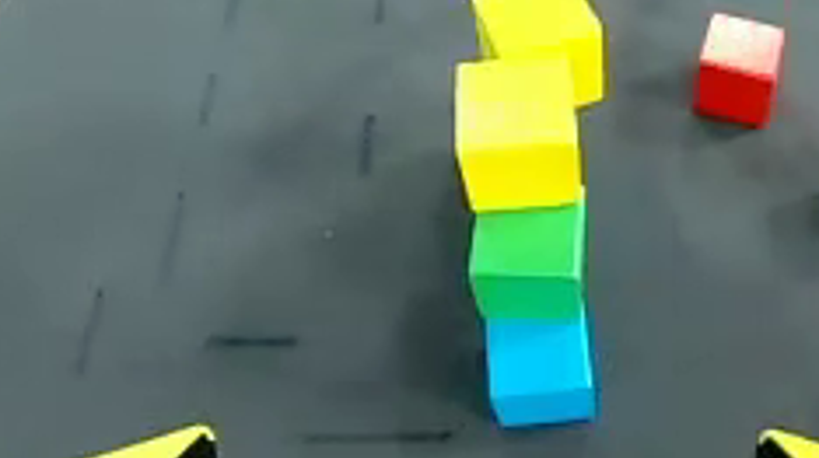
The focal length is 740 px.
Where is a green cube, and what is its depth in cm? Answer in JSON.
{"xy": [530, 253], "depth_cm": 19.4}
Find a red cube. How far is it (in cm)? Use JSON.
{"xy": [740, 68], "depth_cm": 26.0}
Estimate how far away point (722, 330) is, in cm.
23.5
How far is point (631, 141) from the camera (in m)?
0.285
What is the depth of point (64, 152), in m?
0.332
